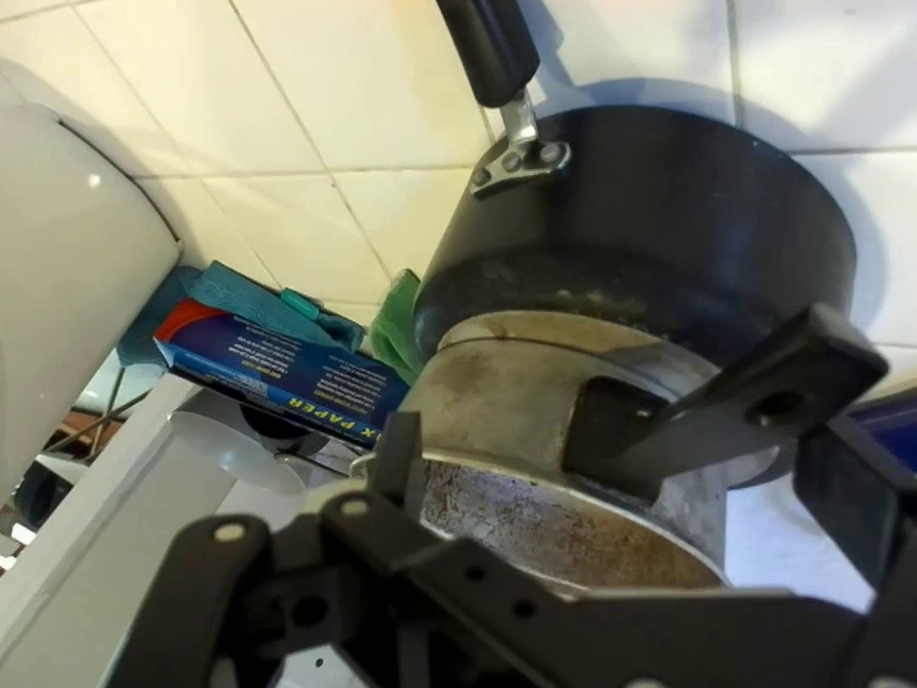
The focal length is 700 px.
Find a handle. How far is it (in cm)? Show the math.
Location: (488, 27)
Edge pixels: (460, 57), (528, 29)
Apparent size = sqrt((528 - 460)^2 + (57 - 29)^2) = 74 px
Actual size ≈ 2.7 cm
Distance from the camera = focal length * actual size / apparent size = 700 * 2.7 / 74 = 25.5 cm
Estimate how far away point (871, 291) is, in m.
0.313
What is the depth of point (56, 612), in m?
0.770
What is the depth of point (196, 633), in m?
0.086
